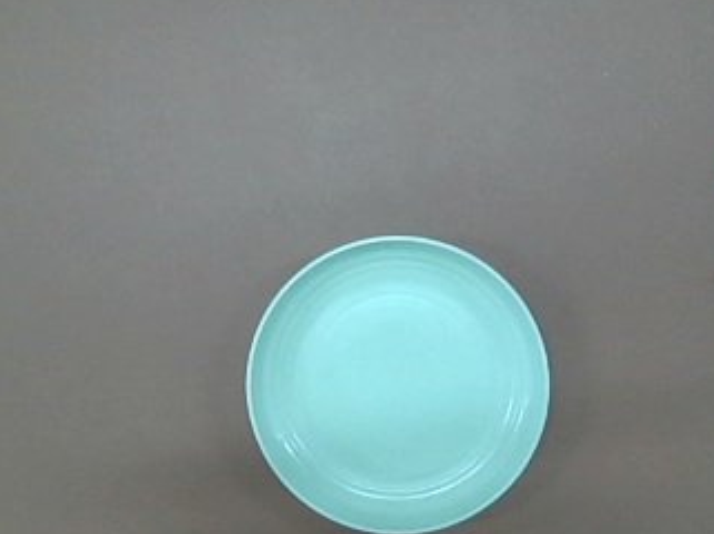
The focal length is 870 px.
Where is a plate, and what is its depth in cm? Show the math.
Location: (399, 363)
Opposite edges: (248, 384), (548, 384)
Size in the image = 548 − 248 = 300 px
Real size ≈ 19.6 cm
Depth = focal length × real size ÷ size in the image = 870 × 19.6 ÷ 300 = 56.8 cm
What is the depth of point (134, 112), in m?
0.574
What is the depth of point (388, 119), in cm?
57.3
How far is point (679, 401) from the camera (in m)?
0.586
